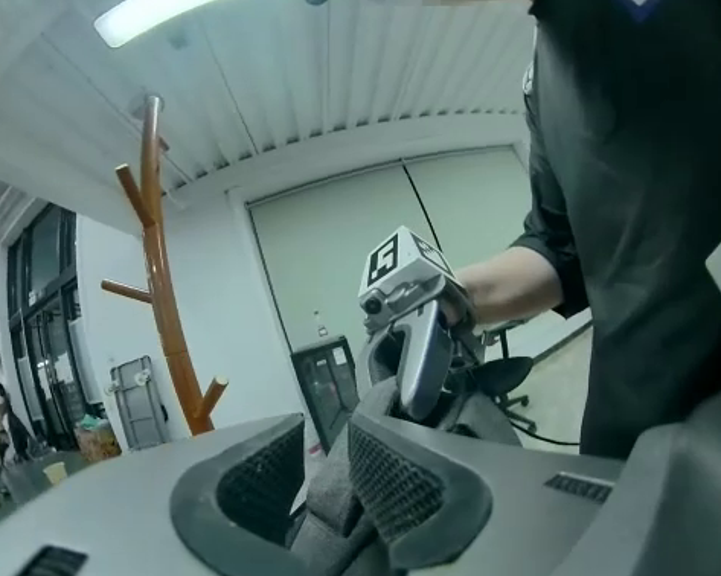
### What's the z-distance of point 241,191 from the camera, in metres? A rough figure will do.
~1.99 m.

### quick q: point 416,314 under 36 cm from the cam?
Yes.

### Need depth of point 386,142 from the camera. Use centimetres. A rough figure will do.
~214 cm.

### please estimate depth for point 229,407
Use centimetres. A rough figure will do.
~170 cm.

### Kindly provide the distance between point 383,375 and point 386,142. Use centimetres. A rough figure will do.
~249 cm.

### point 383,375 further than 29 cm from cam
No.

